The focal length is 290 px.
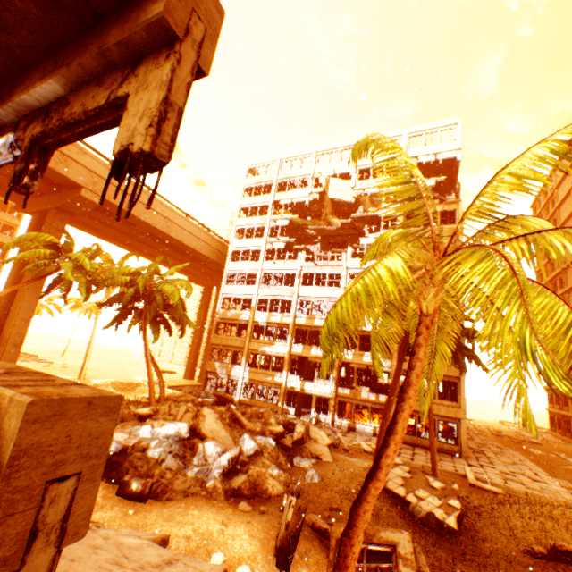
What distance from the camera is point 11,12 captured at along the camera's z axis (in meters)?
2.23

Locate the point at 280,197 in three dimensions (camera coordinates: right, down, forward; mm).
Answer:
(-711, -10883, 35000)

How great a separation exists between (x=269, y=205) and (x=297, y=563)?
33058 mm

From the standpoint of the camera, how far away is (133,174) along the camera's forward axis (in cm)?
201

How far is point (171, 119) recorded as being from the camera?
1.88 m

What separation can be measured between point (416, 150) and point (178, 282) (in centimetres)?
2671

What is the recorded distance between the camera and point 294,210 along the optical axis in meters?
37.6

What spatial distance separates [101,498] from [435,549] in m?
10.4

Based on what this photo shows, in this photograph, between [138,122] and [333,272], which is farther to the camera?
[333,272]

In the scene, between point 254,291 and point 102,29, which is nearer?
point 102,29

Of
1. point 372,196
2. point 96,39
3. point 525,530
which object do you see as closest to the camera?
point 96,39

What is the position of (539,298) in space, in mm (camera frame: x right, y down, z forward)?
(3554, 169, 4012)

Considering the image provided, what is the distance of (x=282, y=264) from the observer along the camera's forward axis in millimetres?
32000

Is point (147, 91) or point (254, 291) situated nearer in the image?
point (147, 91)

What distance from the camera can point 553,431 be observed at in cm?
4012

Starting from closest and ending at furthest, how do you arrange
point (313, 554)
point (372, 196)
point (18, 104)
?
point (18, 104) < point (313, 554) < point (372, 196)

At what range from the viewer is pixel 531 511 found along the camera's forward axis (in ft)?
36.4

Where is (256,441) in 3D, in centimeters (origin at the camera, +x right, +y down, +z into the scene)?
(-138, 713, 1316)

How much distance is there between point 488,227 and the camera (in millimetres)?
5211

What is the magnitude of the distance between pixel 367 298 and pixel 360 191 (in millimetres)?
29316

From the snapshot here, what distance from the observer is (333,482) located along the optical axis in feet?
40.5

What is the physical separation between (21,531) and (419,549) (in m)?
8.60

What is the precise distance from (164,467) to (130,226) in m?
28.0
